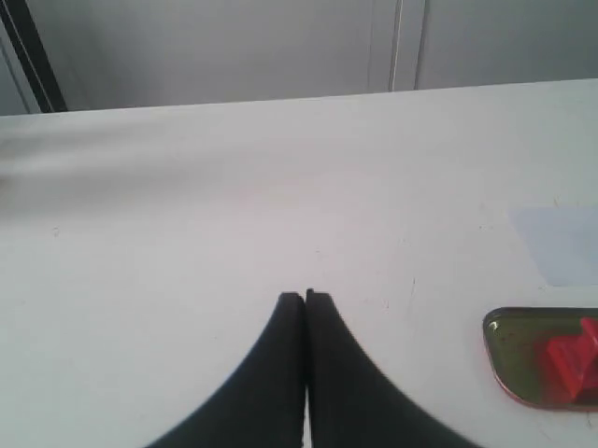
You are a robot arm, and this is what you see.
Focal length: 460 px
Question: Vertical offset of the gold lid seen at (522, 351) w.r.t. gripper axis, end-effector frame.
A) 15.8 cm down
B) 15.8 cm up
Answer: A)

Question: how much further does the gripper need to advance to be level with the stamp seen at (575, 355)
A) 32.9 cm
B) 62.7 cm
C) 17.2 cm
Answer: C)

Question: How much more must the gripper move forward for its fingers to be level with the gold lid seen at (522, 351)?
A) 9.3 cm
B) 19.1 cm
C) 39.1 cm
D) 4.5 cm
Answer: B)

Question: need to line up on the stamp seen at (575, 355), how much each way
A) 19.7 cm to the left and 14.7 cm up
B) 19.7 cm to the right and 14.7 cm down
C) 19.7 cm to the left and 14.7 cm down
D) 19.7 cm to the right and 14.7 cm up
Answer: B)

Question: I need to line up with the gold lid seen at (522, 351). How far sideways?
A) 17.0 cm to the right
B) 17.0 cm to the left
Answer: A)

